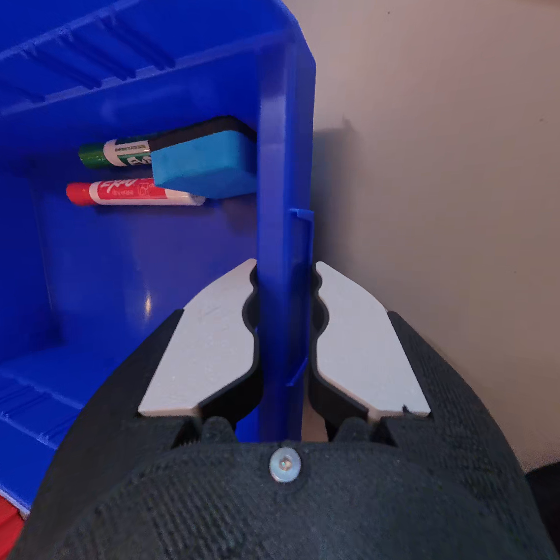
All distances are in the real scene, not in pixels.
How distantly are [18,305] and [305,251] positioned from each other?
0.286m

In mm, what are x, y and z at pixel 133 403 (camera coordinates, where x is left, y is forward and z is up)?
(35, 65, -30)

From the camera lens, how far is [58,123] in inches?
6.85

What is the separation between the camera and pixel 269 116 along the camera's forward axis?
0.100 meters

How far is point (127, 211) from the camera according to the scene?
207 millimetres

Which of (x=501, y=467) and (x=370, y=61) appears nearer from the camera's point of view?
(x=501, y=467)

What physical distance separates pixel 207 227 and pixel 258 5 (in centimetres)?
11.4

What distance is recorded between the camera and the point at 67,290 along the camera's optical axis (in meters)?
0.259

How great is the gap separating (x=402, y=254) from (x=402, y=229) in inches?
0.51

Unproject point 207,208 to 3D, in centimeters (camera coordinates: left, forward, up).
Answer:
(4.7, 17.4, 4.7)

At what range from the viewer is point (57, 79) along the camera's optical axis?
13.2 cm

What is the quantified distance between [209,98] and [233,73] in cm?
2.3

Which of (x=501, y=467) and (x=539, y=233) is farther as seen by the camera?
(x=539, y=233)

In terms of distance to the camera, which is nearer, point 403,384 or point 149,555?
point 149,555

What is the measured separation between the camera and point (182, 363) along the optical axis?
0.075 meters

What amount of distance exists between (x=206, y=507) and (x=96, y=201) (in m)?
0.212

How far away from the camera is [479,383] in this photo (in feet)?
0.430

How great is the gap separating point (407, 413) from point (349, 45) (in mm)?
161

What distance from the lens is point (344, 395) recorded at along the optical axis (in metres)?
0.066

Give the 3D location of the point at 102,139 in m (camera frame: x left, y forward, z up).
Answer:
(0.124, 0.190, 0.098)

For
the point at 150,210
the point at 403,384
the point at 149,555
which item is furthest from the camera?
the point at 150,210

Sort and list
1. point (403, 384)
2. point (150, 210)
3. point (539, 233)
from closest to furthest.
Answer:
point (403, 384), point (539, 233), point (150, 210)

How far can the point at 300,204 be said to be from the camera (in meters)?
0.117
